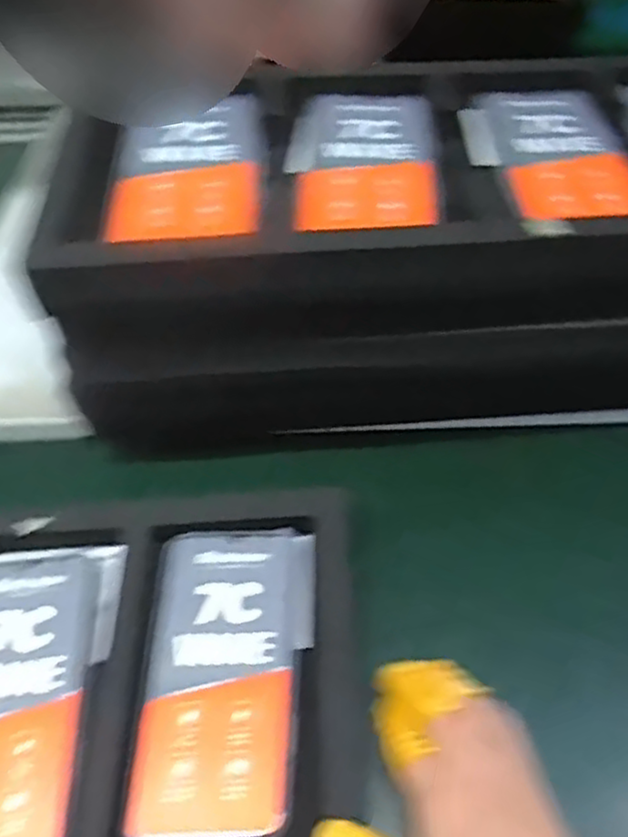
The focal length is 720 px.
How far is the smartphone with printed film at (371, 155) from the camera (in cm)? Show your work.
Edge pixels: (283, 167), (437, 168)
Actual size: about 9.5 cm
Apparent size = sqrt((437 - 283)^2 + (168 - 167)^2) = 154 px
Distance from the camera = focal length * actual size / apparent size = 720 * 9.5 / 154 = 44.4 cm
